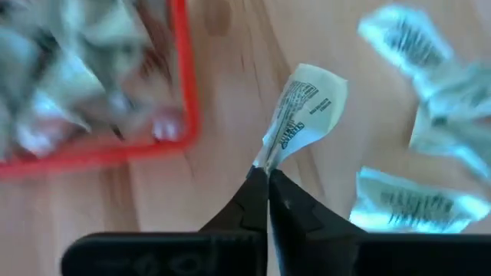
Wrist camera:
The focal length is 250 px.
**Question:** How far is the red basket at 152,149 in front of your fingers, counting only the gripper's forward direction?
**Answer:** 2.2 centimeters

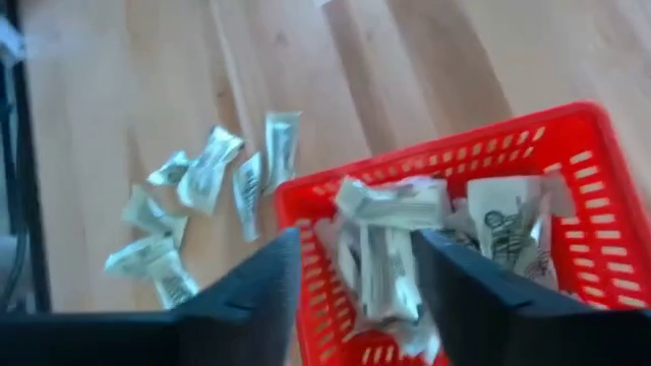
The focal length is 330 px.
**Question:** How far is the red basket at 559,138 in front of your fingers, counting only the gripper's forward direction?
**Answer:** 5.3 centimeters

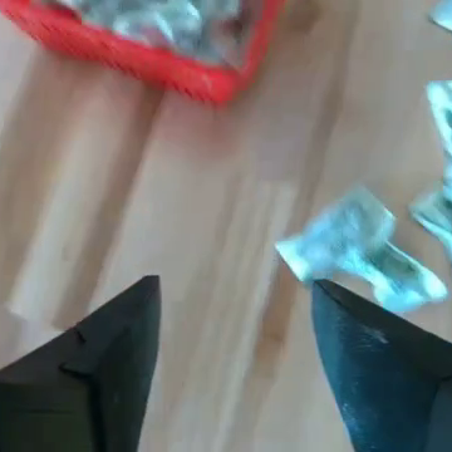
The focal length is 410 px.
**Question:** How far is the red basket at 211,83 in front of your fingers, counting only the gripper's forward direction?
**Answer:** 11.7 centimeters

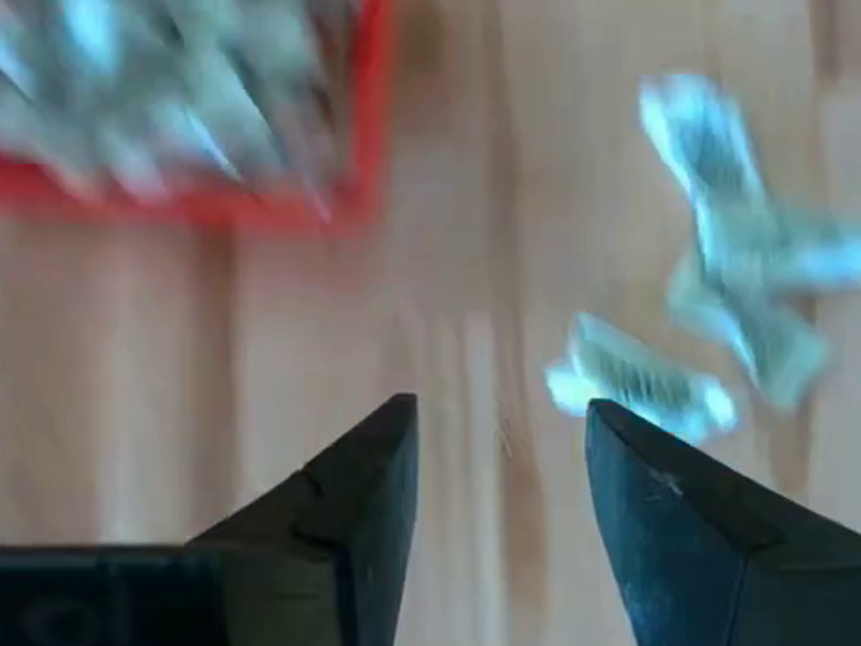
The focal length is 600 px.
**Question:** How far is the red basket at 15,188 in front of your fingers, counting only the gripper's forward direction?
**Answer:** 7.0 centimeters

